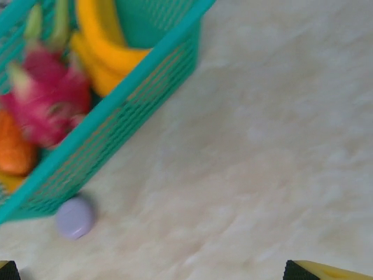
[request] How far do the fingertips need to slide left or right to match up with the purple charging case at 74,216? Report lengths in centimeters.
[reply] It comes to 8.9 cm left.
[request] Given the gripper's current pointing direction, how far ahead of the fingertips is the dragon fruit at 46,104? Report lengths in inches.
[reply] I'd say 9.2 in.
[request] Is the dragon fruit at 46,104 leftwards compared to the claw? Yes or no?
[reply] yes
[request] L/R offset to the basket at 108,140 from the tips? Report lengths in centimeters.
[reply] I'd say 4.7 cm left.
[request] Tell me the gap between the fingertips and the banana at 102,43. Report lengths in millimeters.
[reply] 317 mm in a straight line.
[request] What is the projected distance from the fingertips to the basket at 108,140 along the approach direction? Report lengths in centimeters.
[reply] The basket at 108,140 is 22.6 cm ahead.
